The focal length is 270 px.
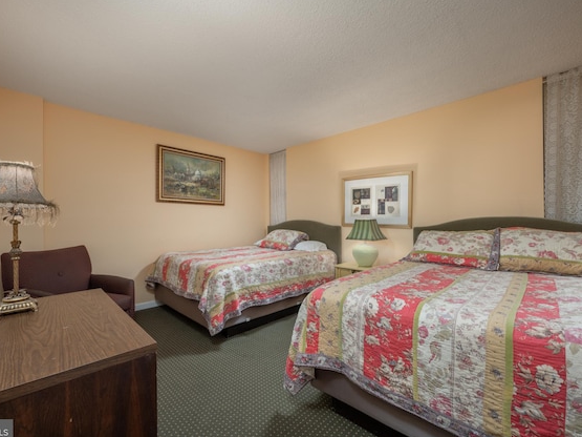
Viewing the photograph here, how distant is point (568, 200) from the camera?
7.86 feet

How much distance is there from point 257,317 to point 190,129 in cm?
259

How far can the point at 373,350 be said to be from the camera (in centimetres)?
137

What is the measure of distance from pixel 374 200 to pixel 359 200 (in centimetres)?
22

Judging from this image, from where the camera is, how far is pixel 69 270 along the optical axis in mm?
2492

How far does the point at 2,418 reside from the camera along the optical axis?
586 millimetres

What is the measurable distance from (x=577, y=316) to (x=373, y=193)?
245 centimetres

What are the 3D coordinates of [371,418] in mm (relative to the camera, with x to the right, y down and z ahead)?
(461, 1159, 1567)

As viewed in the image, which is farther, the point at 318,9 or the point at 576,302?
the point at 318,9

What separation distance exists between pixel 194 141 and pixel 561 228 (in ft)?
13.7

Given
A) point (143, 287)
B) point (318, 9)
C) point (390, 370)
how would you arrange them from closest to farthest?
1. point (390, 370)
2. point (318, 9)
3. point (143, 287)

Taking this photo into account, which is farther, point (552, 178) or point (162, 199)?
point (162, 199)

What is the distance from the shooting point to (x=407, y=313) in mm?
1300

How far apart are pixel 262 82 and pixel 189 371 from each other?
8.19 feet

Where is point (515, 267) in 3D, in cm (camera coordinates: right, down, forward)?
(170, 37, 212)

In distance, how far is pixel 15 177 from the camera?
3.31ft

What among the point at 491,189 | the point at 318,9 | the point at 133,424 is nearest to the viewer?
the point at 133,424

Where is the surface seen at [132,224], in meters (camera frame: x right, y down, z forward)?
(-2.02, 0.07, 3.25)

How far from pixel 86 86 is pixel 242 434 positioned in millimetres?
3062

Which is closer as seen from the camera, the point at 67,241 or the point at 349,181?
the point at 67,241

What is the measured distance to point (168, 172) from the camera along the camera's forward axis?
3554 mm

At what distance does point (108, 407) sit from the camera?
0.74 metres

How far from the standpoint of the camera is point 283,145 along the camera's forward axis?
4389mm
